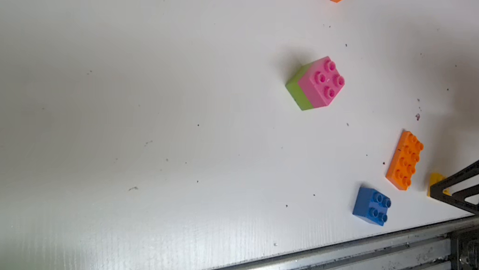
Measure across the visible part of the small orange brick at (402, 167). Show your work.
Real span ≈ 6.4 cm
Edge pixels: (395, 186), (415, 136)
Apparent span = √((415 − 395)² + (186 − 136)²) = 54 px
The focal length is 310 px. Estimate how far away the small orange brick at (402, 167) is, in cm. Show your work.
Depth = focal length × real span ÷ apparent span = 310 × 6.4 ÷ 54 = 36.7 cm
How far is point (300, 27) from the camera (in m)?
0.321
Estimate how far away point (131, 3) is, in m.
0.245
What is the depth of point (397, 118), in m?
0.391
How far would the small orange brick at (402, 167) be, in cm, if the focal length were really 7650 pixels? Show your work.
Depth = focal length × real span ÷ apparent span = 7650 × 6.4 ÷ 54 = 906.7 cm
